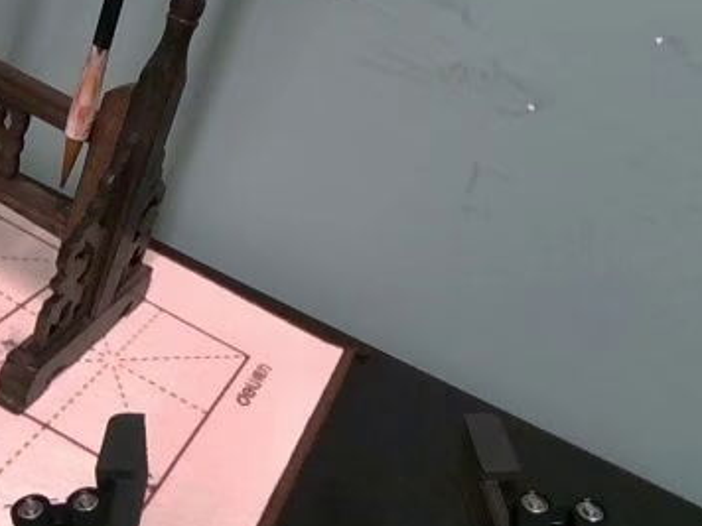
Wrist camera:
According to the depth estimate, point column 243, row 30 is 38.8 cm from the camera.
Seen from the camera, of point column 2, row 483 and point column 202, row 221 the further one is point column 202, row 221.
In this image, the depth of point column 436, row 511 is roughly 34.6 cm.
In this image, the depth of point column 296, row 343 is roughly 40.7 cm.
